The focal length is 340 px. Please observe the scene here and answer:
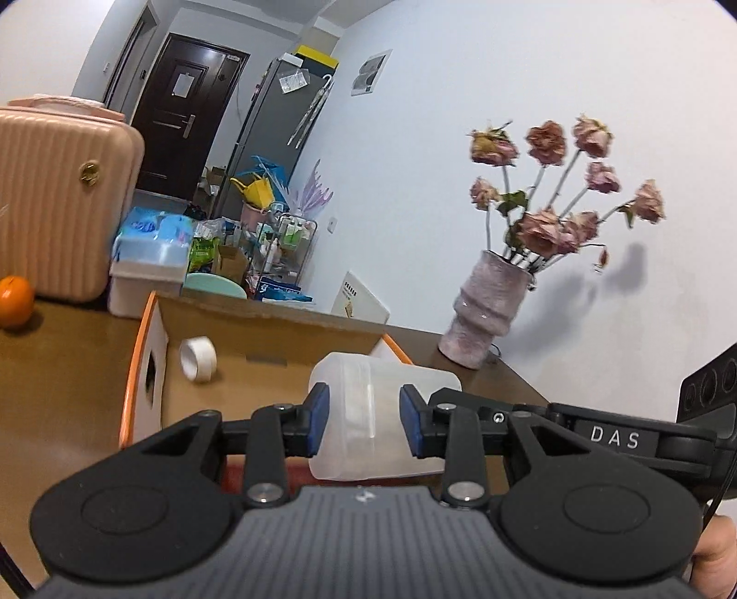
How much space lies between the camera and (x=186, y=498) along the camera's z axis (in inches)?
2.03

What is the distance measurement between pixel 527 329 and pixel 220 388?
74.3cm

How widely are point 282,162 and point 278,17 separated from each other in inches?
91.68

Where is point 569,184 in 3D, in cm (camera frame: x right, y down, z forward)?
(53.4, -32.6, 75.5)

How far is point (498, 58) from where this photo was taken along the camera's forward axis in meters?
1.010

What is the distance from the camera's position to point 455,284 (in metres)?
1.090

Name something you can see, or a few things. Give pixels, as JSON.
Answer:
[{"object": "translucent white plastic container", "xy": [369, 415]}]

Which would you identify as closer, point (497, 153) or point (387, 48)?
point (497, 153)

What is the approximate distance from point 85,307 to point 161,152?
4367mm

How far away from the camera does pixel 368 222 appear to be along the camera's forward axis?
1.616 meters

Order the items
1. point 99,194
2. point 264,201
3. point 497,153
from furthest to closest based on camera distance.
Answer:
point 264,201, point 497,153, point 99,194

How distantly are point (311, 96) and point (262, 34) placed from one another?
2.044m

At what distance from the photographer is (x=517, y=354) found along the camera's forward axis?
83.2cm

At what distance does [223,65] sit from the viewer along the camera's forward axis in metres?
3.306

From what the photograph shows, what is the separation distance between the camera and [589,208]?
70.1cm

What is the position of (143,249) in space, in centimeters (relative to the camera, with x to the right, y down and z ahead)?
(-26.9, -6.9, 34.6)

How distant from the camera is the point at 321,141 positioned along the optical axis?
2.413m

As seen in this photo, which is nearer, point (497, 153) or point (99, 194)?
point (99, 194)
